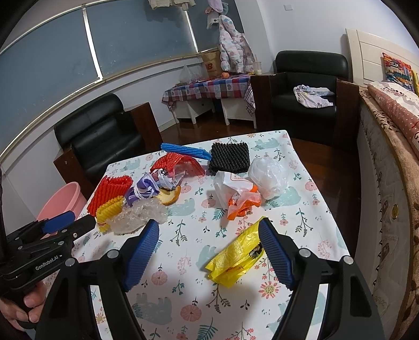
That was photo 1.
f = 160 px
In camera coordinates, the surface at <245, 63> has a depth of 1.59 meters.
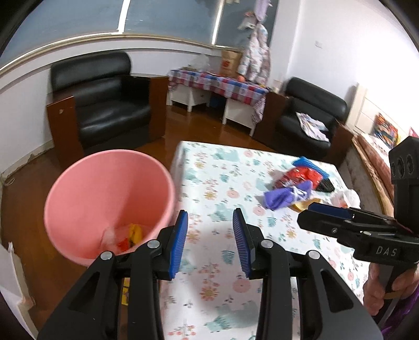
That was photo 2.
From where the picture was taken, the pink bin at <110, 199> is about 0.31 meters away.
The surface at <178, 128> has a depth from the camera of 1.54 meters.
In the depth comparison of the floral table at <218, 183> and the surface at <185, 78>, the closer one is the floral table at <218, 183>.
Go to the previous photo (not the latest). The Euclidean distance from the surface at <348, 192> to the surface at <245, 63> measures 1.68 meters.
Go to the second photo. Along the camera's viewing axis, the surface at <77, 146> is 0.70 meters out.
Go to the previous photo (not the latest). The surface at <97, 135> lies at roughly 1.29 meters from the camera.
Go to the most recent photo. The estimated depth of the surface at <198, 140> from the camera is 1.42 meters.
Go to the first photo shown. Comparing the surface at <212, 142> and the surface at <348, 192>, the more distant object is the surface at <348, 192>.
